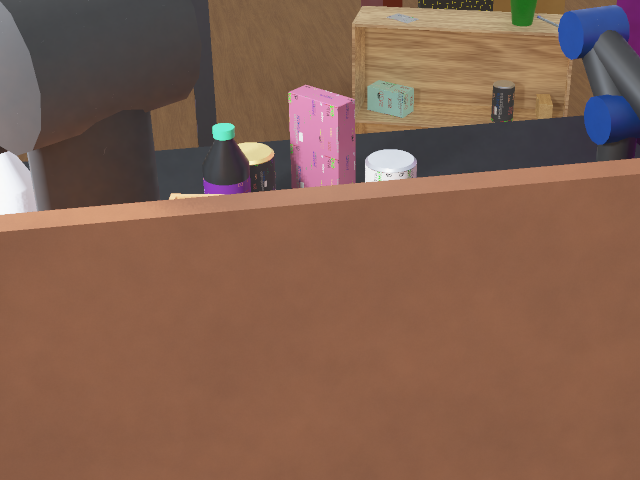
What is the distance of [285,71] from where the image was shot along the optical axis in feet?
15.209

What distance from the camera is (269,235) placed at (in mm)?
590

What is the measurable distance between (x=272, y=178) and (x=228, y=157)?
11.7 cm

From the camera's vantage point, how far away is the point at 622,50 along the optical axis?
1.449 meters

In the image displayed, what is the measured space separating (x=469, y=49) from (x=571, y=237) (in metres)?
2.805

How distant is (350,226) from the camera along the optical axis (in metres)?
0.595

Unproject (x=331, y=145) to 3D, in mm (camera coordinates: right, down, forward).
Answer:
(17, -136, 1551)

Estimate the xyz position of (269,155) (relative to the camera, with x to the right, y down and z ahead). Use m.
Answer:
(-0.073, -0.122, 1.552)

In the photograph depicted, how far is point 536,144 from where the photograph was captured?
1.833m

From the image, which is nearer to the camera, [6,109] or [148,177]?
[6,109]

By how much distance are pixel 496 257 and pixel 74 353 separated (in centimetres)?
24.6

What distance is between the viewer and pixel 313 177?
1602 millimetres

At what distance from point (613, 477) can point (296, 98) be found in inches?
37.21

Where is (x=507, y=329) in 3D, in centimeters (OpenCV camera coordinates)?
(11.2, 5.4, 64.7)

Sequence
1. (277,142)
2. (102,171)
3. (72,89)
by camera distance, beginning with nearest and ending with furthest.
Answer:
(72,89), (102,171), (277,142)

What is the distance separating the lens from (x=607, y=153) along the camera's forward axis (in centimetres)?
147.7

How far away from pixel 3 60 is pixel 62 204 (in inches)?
4.09

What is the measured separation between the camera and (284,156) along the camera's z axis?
71.26 inches

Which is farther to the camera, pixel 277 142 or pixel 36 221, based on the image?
pixel 277 142

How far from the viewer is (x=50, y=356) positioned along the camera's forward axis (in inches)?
23.79

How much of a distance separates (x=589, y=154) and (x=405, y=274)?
49.39 inches

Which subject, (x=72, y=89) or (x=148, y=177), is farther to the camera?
(x=148, y=177)

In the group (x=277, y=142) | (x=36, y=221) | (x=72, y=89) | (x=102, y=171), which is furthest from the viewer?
(x=277, y=142)
